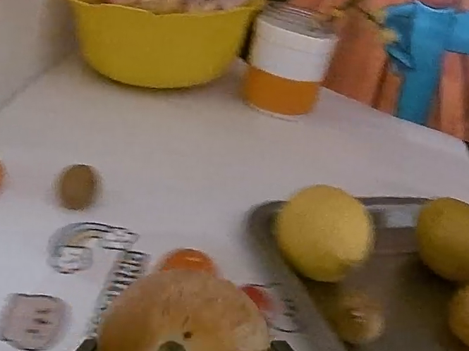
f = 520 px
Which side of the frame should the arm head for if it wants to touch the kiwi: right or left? left
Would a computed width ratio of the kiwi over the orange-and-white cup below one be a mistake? no
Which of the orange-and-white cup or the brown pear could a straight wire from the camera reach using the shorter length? the brown pear
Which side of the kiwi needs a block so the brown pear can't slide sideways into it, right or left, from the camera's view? right
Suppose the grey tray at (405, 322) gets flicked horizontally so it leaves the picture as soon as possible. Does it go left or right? right
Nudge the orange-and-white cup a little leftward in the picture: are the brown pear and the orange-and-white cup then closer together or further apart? closer together
